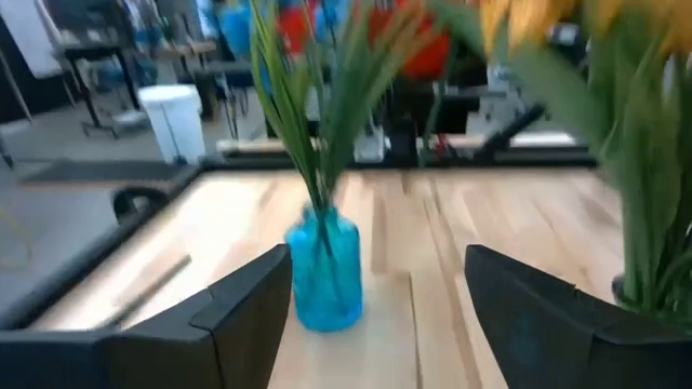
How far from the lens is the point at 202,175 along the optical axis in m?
0.634

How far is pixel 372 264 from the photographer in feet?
1.270

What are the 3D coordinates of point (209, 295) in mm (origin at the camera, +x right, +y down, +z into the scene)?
(-29, 20, 71)

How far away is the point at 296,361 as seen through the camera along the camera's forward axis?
11.00 inches

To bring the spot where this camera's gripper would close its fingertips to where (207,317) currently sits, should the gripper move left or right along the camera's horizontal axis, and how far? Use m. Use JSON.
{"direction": "left", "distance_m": 0.036}

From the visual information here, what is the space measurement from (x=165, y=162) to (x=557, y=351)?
3.408m

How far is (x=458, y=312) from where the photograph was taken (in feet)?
1.037

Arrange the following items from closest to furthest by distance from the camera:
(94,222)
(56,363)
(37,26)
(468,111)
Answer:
(56,363)
(468,111)
(94,222)
(37,26)

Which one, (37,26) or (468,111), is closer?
(468,111)

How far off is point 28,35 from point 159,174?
2.816 m

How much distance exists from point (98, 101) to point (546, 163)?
5272 mm

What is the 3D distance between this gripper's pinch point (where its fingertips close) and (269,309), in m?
0.040

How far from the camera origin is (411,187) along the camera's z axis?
0.552 m

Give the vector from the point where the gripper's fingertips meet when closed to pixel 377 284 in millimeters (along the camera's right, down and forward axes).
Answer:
(19, 70, 246)

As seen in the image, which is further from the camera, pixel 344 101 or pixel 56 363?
pixel 344 101

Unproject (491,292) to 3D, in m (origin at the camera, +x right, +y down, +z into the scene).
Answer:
(0.037, 0.025, 0.090)

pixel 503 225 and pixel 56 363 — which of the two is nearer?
pixel 56 363

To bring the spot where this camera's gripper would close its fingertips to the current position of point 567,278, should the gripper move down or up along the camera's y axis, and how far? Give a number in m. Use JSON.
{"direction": "down", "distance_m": 0.062}

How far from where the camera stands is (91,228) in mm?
2117

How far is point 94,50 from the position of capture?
11.824 feet

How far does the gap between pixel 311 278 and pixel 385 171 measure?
35.6 cm

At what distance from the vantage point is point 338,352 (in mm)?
286

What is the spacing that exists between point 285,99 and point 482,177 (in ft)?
1.388

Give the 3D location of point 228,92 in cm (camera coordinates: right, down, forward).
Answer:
(-34.4, -30.1, 99.7)

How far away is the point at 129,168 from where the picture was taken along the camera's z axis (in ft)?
9.727

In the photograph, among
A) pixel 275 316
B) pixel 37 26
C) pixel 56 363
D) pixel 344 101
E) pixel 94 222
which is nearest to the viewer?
pixel 56 363

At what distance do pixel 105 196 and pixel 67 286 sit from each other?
2.598 m
